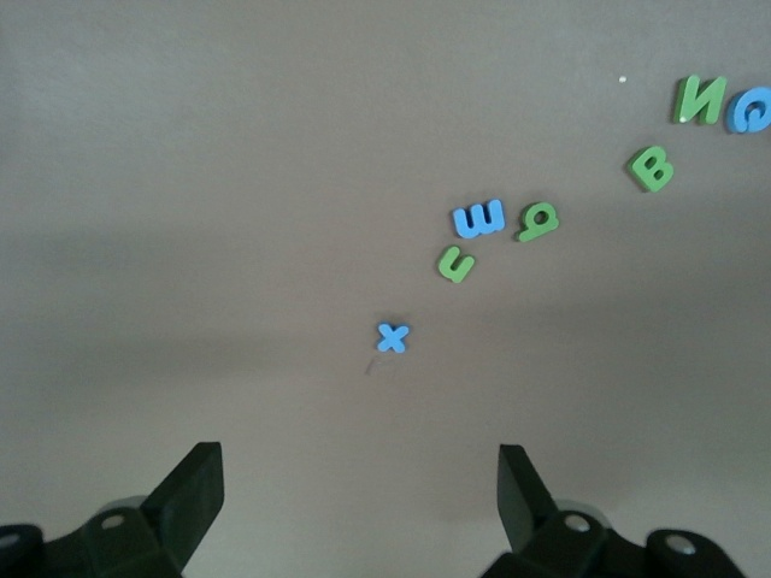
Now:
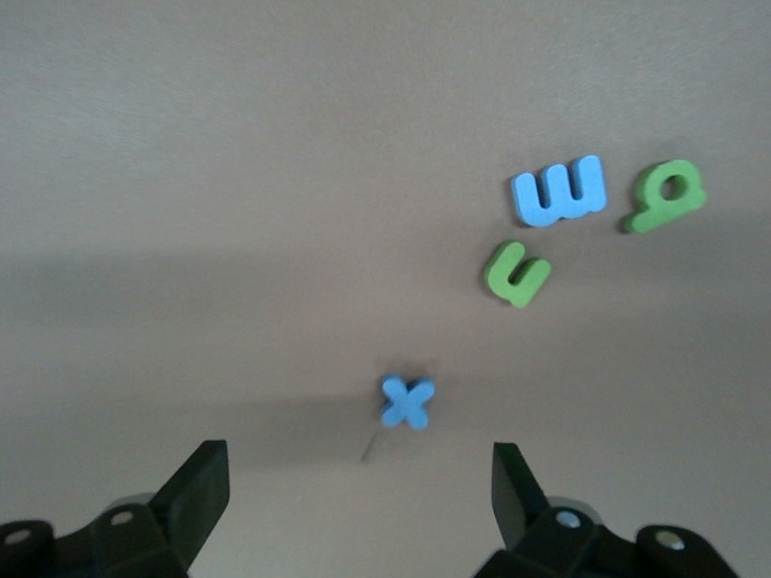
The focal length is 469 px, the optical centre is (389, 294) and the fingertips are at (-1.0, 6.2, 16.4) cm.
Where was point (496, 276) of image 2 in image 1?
[444, 265]
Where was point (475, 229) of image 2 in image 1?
[431, 238]
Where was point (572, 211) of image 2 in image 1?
[486, 230]
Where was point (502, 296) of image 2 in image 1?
[447, 277]
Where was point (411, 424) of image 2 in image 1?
[395, 350]
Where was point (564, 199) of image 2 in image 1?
[481, 223]
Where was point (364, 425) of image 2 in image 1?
[366, 351]
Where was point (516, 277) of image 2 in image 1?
[454, 266]
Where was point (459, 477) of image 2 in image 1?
[424, 382]
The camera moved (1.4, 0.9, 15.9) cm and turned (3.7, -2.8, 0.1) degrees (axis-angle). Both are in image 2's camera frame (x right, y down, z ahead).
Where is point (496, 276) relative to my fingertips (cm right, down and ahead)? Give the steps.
In image 1: (444, 265)
Lens distortion: small, but the parallax is too slight for a reliable depth
Depth by eye ≈ 20.4 cm
Right of the camera = (x − centre x) × depth ÷ focal length = (496 − 389) × 20.4 ÷ 469 = 4.7 cm
Down from the camera = (y − centre y) × depth ÷ focal length = (276 − 294) × 20.4 ÷ 469 = -0.8 cm
From the fingertips = (right, down, depth) − fingertips = (4.7, -0.8, 20.4) − (-1.0, 6.2, 16.4) = (5.7, -7.0, 4.0) cm
Is that point where the fingertips would close? no
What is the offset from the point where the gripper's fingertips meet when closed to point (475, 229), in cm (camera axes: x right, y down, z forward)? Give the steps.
In image 1: (431, 238)
Lens distortion: small
With the camera's turn undone = (431, 238) rotated by (-3.7, 2.8, -0.1) degrees = (454, 268)
Parallax in y = 268 − 229 = 39 px
Pixels from centre = 268 − 294 = -26 px
Depth = (focal length × move down − pixels from centre × move ahead) ÷ parallax = (469 × 0.9 − (-26) × 15.9) ÷ 39 = (422.1 − (-413.4)) ÷ 39 = 835.5 ÷ 39 = 21.4 cm
Right of the camera = (x − centre x) × depth ÷ focal length = (475 − 389) × 21.4 ÷ 469 = 3.9 cm
Down from the camera = (y − centre y) × depth ÷ focal length = (229 − 294) × 21.4 ÷ 469 = -3.0 cm
From the fingertips = (right, down, depth) − fingertips = (3.9, -3.0, 21.4) − (-1.0, 6.2, 16.4) = (4.9, -9.2, 5.0) cm
Is that point where the fingertips would close? no
